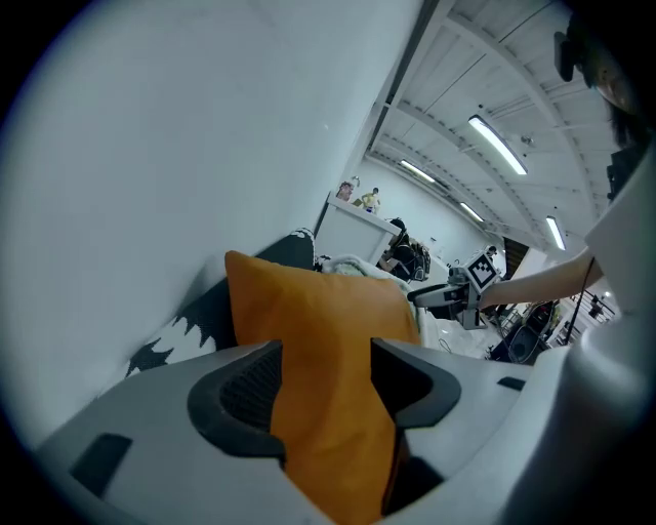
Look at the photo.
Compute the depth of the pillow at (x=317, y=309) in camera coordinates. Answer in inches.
~7.6 inches.

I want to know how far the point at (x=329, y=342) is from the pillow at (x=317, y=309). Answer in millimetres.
~45 millimetres.

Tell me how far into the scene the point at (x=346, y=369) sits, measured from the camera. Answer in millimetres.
~171 millimetres.

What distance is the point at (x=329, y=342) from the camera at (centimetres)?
~17.7 centimetres.

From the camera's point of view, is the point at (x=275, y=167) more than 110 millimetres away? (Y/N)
Y.

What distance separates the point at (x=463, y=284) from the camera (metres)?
~0.264 metres.

